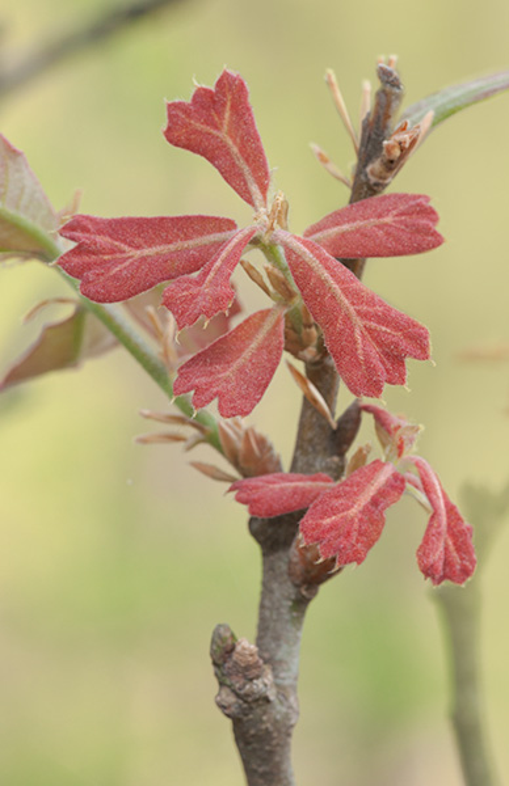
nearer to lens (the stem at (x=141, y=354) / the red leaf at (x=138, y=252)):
The red leaf.
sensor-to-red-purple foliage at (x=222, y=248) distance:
5.4in.
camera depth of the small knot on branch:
6.1in.
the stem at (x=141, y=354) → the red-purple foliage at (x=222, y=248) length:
1.4in.
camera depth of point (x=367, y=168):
5.9in.
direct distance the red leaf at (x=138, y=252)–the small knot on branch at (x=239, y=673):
2.0in.
